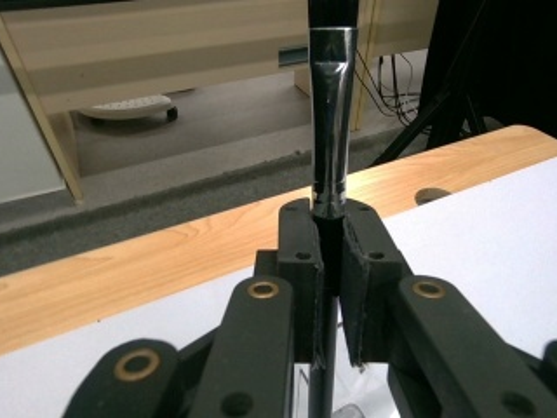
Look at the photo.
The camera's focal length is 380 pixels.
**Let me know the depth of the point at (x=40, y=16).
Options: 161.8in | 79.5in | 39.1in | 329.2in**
39.1in

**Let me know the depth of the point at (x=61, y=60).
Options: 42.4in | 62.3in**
42.4in

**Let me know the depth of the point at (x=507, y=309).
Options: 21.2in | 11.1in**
11.1in

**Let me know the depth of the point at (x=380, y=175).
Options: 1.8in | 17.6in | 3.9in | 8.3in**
17.6in

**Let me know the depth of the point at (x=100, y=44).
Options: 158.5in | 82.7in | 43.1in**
43.1in

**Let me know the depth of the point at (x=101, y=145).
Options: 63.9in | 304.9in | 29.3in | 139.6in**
63.9in

